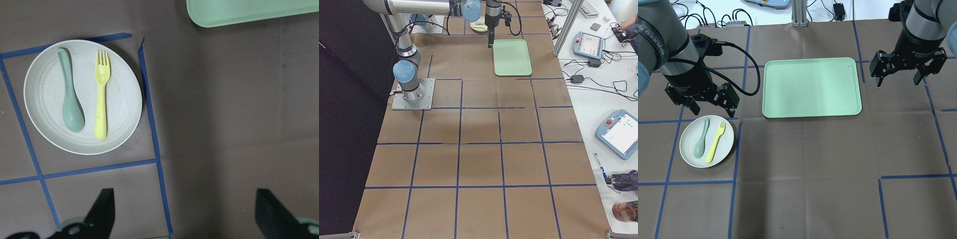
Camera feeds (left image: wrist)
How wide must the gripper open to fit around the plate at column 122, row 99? Probably around 20.3 centimeters.
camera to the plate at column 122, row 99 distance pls About 42.6 centimeters.
